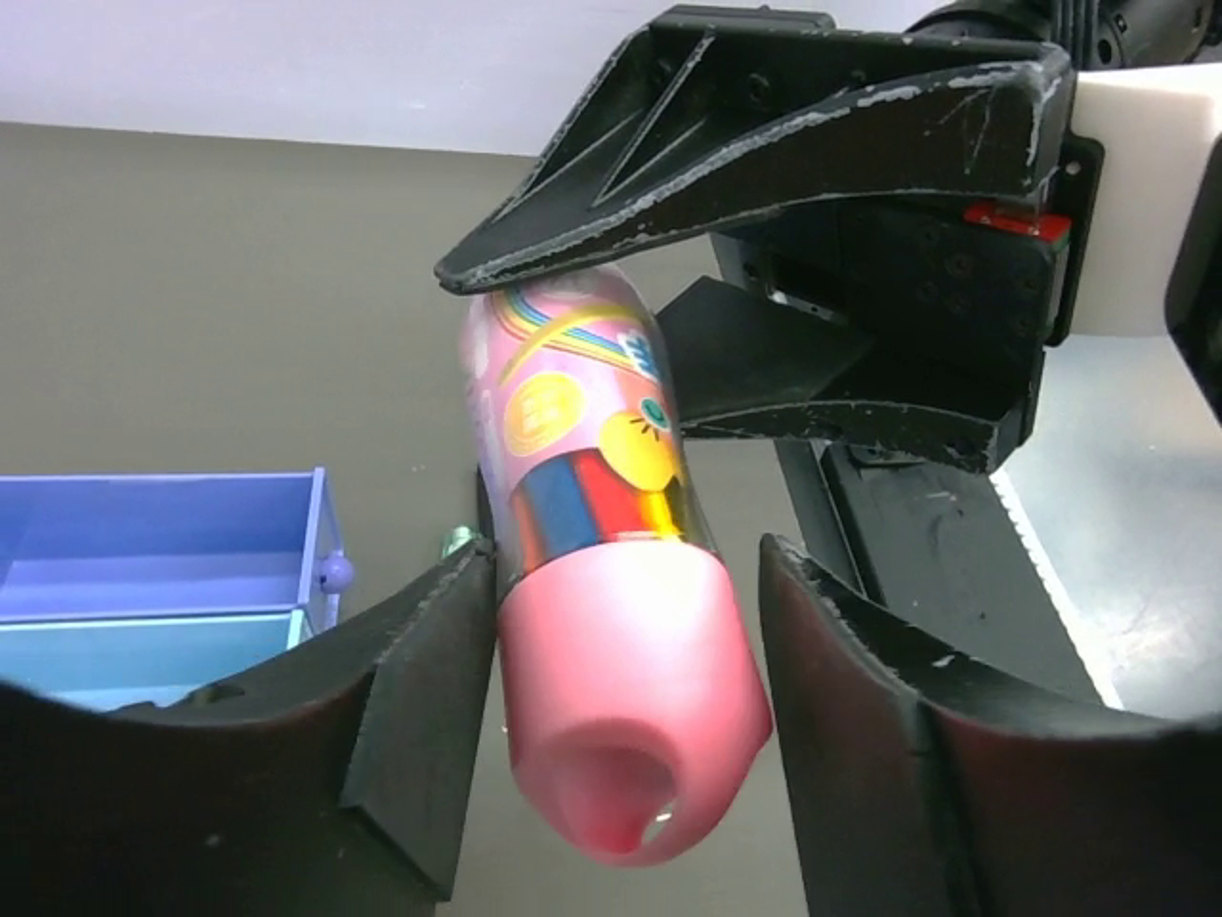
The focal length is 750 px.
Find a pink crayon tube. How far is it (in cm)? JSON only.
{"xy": [638, 717], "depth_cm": 10.5}
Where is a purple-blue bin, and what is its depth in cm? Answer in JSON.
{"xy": [149, 587], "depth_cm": 38.8}
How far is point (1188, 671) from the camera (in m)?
0.469
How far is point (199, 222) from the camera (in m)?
0.560
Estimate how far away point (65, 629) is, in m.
0.323
